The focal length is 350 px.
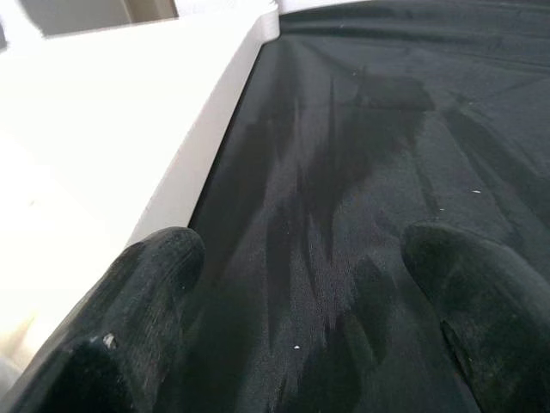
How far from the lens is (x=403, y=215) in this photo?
15.9cm

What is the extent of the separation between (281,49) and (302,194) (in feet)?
0.92

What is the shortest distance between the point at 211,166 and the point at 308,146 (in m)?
0.06

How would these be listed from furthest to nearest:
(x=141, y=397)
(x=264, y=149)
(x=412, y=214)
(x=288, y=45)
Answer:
1. (x=288, y=45)
2. (x=264, y=149)
3. (x=412, y=214)
4. (x=141, y=397)

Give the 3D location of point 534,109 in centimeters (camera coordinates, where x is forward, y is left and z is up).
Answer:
(22.2, -16.6, 5.9)

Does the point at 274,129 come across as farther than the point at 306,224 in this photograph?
Yes

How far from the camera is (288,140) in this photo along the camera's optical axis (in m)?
0.23

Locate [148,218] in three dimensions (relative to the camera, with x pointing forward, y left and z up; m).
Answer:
(0.135, 0.049, -0.006)

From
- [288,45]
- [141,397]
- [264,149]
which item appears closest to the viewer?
[141,397]

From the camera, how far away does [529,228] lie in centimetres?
14.1

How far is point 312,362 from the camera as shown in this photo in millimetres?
111

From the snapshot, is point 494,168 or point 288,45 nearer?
point 494,168

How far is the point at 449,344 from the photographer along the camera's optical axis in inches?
3.97

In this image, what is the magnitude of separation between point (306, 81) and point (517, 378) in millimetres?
290

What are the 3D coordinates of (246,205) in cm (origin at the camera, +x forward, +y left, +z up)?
(18.1, 1.5, -0.1)

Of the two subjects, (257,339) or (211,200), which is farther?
(211,200)

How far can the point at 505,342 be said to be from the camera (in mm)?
63

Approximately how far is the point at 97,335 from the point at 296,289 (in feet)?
0.28

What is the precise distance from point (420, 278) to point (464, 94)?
0.22m

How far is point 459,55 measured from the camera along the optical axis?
1.080ft

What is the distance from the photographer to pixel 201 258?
10.0 centimetres

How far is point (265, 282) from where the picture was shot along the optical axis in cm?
13.9

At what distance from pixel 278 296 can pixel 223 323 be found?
0.88 inches
